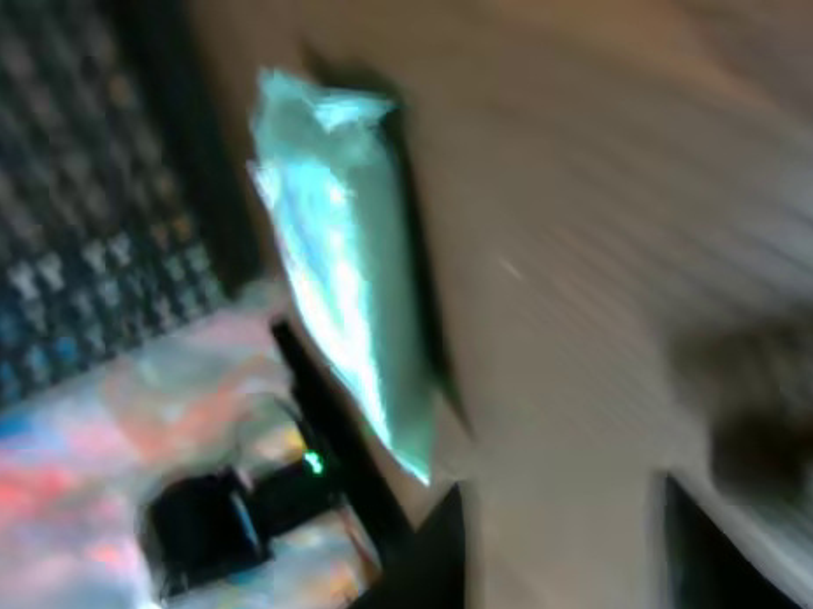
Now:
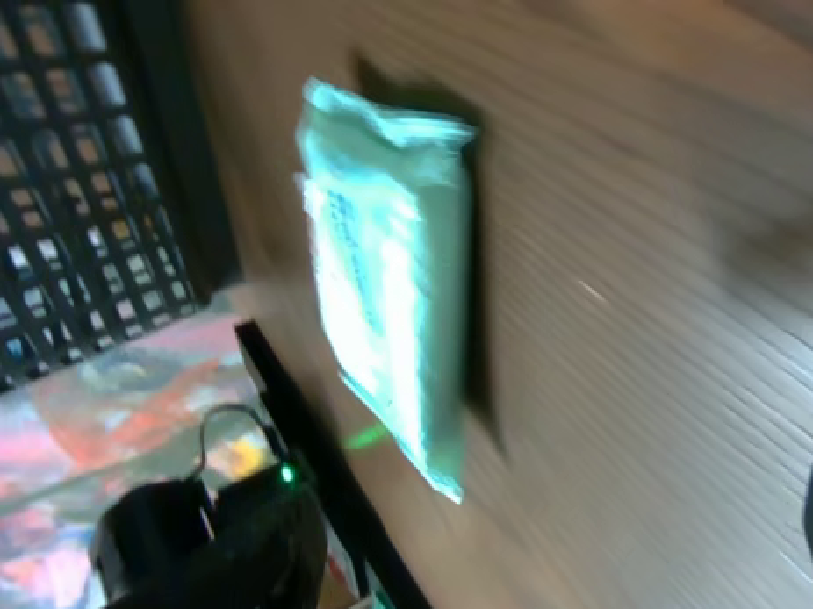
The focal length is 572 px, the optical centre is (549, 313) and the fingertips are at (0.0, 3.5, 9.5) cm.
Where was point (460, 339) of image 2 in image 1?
[413, 320]
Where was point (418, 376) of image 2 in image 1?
[372, 361]
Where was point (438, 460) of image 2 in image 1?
[404, 443]
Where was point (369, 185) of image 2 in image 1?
[304, 169]
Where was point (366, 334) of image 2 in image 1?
[331, 321]
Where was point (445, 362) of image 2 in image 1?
[396, 345]
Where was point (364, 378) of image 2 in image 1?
[343, 367]
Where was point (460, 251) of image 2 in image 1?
[397, 231]
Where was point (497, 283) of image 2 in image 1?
[438, 261]
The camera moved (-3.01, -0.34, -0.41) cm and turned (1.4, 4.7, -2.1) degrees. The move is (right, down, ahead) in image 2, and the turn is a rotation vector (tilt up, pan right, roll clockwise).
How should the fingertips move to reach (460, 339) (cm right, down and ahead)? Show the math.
In image 1: (413, 320)
Lens distortion: small
Corrected for the turn = (413, 320) rotated by (-1.4, -4.7, 2.1) degrees = (362, 328)
Parallax in x = 362 - 460 = -98 px
Pixels from centre = 362 - 549 = -187 px
Depth = (focal length * move right - pixels from centre * move ahead) / parallax = (572 * (-3.01) - (-187) * (-0.41)) / (-98) = (-1721.72 - 76.67) / (-98) = -1798.39 / (-98) = 18.4 cm
Right of the camera = (x - centre x) * depth / focal length = (460 - 549) * 18.4 / 572 = -2.9 cm
Down from the camera = (y - centre y) * depth / focal length = (339 - 313) * 18.4 / 572 = 0.8 cm
From the fingertips = (right, down, depth) - fingertips = (-2.9, 0.8, 18.4) - (0.0, 3.5, 9.5) = (-2.9, -2.7, 8.9) cm
Would closing now pinch that exact spot? no
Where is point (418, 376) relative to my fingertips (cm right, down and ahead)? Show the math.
In image 1: (372, 361)
Lens distortion: small
Corrected for the turn = (372, 361) rotated by (-1.4, -4.7, 2.1) degrees = (317, 369)
Parallax in x = 317 - 418 = -101 px
Pixels from centre = 317 - 549 = -232 px
Depth = (focal length * move right - pixels from centre * move ahead) / parallax = (572 * (-3.01) - (-232) * (-0.41)) / (-101) = (-1721.72 - 95.12) / (-101) = -1816.84 / (-101) = 18.0 cm
Right of the camera = (x - centre x) * depth / focal length = (418 - 549) * 18.0 / 572 = -4.1 cm
Down from the camera = (y - centre y) * depth / focal length = (376 - 313) * 18.0 / 572 = 2.0 cm
From the fingertips = (right, down, depth) - fingertips = (-4.1, 2.0, 18.0) - (0.0, 3.5, 9.5) = (-4.1, -1.5, 8.5) cm
Would closing now pinch that exact spot? no
